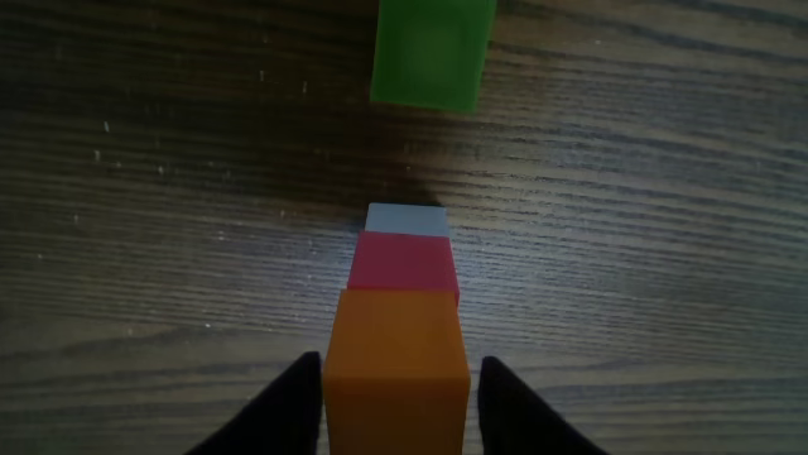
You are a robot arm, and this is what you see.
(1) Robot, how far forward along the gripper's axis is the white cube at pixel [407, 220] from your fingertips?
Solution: 5 centimeters
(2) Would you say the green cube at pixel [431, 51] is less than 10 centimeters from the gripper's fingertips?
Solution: yes
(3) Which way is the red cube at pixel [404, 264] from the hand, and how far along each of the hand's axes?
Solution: 0 centimeters right, 2 centimeters up, 2 centimeters forward
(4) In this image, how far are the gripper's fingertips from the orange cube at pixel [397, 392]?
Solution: 2 centimeters
